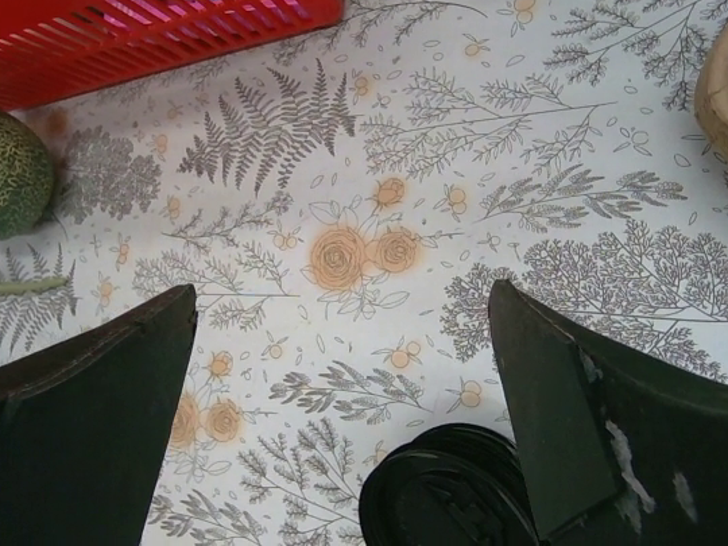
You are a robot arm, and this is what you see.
Would you say the lid near (448,492) is less than 0.39 metres from the gripper's fingertips? (Y/N)
Answer:
Y
